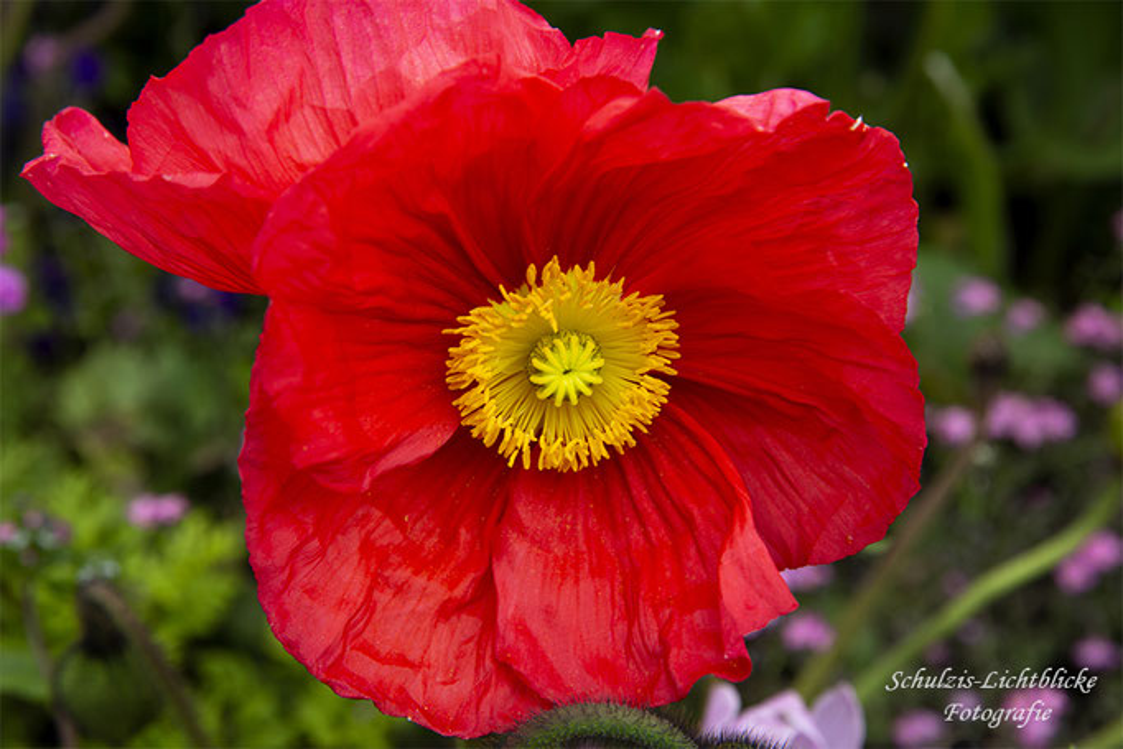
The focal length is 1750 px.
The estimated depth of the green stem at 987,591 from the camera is 308 mm.
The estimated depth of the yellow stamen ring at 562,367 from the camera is 228 mm.
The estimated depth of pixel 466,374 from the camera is 226 mm.
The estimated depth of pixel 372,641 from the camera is 215 mm.
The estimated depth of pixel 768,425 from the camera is 230 mm.
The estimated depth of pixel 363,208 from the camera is 208 mm.
